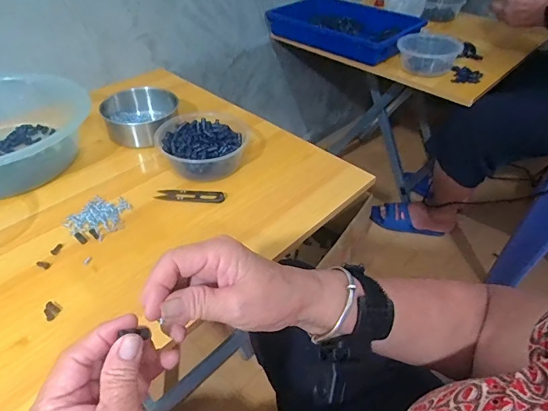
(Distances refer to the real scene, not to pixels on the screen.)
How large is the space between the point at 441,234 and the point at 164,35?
2.821ft

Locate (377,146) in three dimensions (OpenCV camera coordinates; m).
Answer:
(0.338, -0.191, 1.282)

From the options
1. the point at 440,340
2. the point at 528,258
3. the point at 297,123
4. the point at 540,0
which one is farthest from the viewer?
the point at 297,123

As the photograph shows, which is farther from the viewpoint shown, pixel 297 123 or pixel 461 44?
pixel 297 123

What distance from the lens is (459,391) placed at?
0.815 feet

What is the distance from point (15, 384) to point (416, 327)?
1.206ft

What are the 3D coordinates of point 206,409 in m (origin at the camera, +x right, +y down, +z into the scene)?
(-0.135, 0.407, 0.786)

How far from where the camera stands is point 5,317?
1.362 ft

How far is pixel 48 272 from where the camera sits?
0.463m

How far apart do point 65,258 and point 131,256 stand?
7.9 centimetres

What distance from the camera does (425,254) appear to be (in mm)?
1080

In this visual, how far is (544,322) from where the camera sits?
0.864 ft

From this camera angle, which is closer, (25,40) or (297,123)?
(25,40)

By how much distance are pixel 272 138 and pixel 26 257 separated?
15.59 inches

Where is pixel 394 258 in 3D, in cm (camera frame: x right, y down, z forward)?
(32.5, 14.2, 106.1)

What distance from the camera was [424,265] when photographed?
1066 mm

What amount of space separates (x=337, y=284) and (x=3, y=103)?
662 mm

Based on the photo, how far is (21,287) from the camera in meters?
0.444

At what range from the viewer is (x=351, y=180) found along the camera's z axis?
0.580m

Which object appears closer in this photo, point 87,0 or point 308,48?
point 87,0

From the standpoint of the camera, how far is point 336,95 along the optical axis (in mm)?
1263

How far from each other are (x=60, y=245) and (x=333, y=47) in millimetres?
672

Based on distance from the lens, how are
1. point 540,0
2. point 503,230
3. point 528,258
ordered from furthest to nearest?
point 503,230, point 528,258, point 540,0
